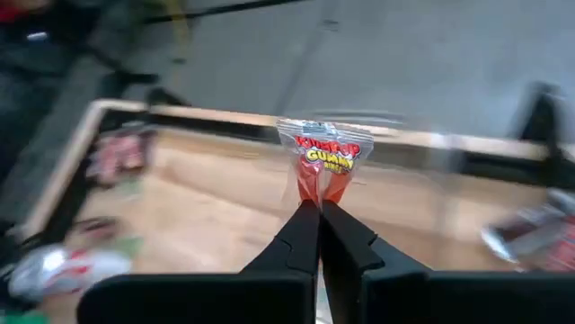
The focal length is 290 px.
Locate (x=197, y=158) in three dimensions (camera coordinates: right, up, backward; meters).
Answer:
(-0.159, 0.006, -0.483)

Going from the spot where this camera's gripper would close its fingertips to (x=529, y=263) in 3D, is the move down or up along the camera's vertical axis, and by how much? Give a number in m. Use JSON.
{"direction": "down", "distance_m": 0.066}

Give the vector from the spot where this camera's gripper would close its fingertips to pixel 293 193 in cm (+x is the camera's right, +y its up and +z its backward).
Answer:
(-1.0, -2.2, -26.8)

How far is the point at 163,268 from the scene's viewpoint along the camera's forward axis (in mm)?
429

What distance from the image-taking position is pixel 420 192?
30.9 centimetres

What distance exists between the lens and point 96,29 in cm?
310.5

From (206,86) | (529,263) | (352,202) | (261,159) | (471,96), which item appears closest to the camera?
(529,263)

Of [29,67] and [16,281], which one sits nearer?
[16,281]

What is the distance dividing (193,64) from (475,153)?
86.46 inches

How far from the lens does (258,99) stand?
1711mm

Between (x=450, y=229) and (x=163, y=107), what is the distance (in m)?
0.522

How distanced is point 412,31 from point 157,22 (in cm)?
232.2

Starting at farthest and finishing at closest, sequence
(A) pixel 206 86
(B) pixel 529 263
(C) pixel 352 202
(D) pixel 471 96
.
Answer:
1. (A) pixel 206 86
2. (D) pixel 471 96
3. (C) pixel 352 202
4. (B) pixel 529 263

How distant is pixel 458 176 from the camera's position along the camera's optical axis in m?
0.297

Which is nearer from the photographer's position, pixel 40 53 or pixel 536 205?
pixel 536 205

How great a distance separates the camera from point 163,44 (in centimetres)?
247.0

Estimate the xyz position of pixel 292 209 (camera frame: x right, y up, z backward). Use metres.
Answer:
(-0.001, -0.059, -0.370)

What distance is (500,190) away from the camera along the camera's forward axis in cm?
27.6

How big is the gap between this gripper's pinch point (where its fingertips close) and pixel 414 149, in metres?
0.239

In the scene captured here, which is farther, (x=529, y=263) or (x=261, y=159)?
(x=261, y=159)

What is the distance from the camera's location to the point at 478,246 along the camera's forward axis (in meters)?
0.268

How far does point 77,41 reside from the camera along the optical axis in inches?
83.41

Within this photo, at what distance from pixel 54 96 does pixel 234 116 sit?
360.0 centimetres

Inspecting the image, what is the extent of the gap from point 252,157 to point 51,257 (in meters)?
0.284

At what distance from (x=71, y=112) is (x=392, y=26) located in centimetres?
294.9

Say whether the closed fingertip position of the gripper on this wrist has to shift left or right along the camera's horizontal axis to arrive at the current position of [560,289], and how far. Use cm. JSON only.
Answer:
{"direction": "right", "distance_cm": 2.1}

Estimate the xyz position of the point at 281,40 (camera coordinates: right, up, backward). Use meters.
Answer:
(-0.071, 0.758, -1.818)
